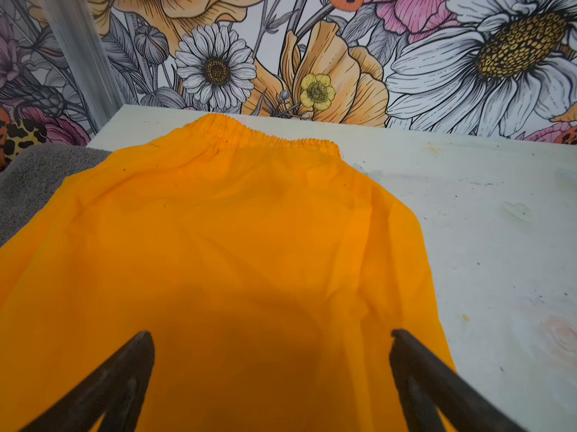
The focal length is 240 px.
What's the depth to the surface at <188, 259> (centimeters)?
15.1 centimeters.
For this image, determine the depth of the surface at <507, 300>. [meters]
0.249 meters.
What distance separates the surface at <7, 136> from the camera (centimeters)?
25.8 centimeters.
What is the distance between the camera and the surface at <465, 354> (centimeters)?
21.2 centimeters.
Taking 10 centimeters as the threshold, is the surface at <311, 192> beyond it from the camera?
Yes.
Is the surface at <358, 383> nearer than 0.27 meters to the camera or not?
Yes.
